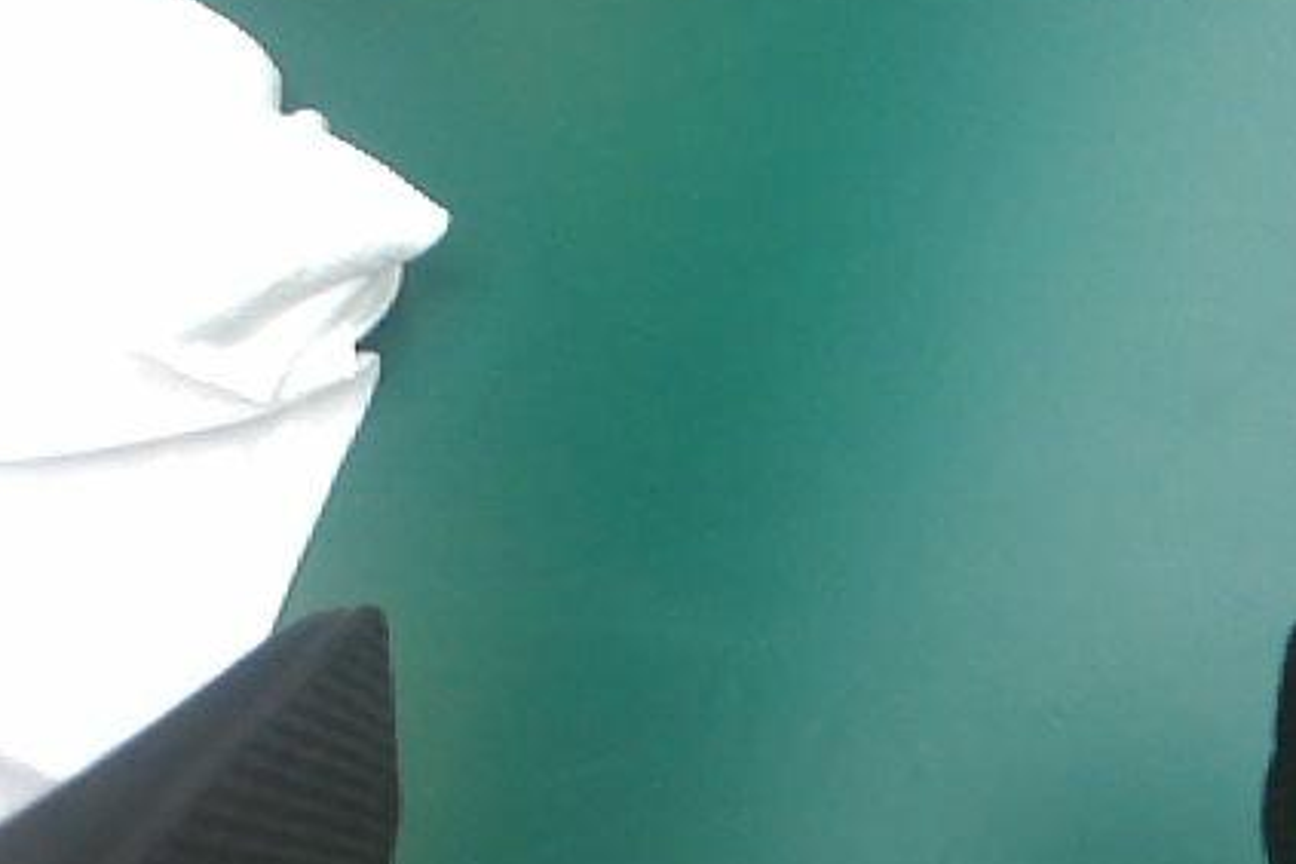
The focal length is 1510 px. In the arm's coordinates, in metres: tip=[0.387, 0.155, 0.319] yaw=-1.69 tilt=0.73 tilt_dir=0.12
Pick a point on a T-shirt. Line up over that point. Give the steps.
T-shirt: pixel (59, 335)
Going straight down, the gripper lands at: (1035, 817)
Offset right in the picture ≈ -0.253 m
Offset up in the picture ≈ 0.120 m
Picture right, in the arm's axes = (cos(yaw), sin(yaw)) = (cos(-1.69), sin(-1.69)) = (-0.119, -0.993)
Picture up, in the arm's axes = (-sin(yaw), cos(yaw)) = (0.993, -0.119)
Move = offset right × picture right + offset up × picture up = -0.253 × (-0.119, -0.993) + 0.120 × (0.993, -0.119) = (0.149, 0.237) m
New position = tip + move = (0.387, 0.155) + (0.149, 0.237) = (0.536, 0.392) m
Distance to move = √(0.149² + 0.237²) = 0.280 m
Lined up before the move (within 0.02 m)? 0.280 ≥ 0.02, so no
